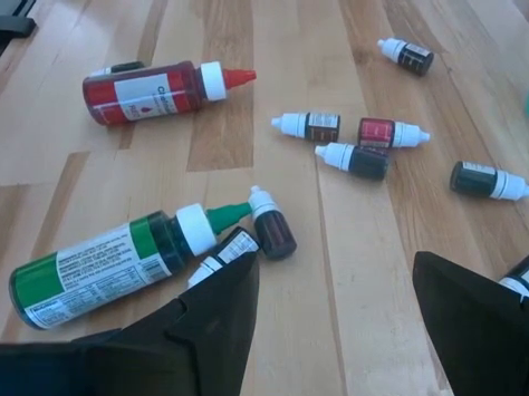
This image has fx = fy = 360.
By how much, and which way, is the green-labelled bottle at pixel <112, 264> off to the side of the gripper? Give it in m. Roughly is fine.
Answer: 0.10 metres left
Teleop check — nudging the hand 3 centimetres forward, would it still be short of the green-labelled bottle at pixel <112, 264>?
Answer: yes
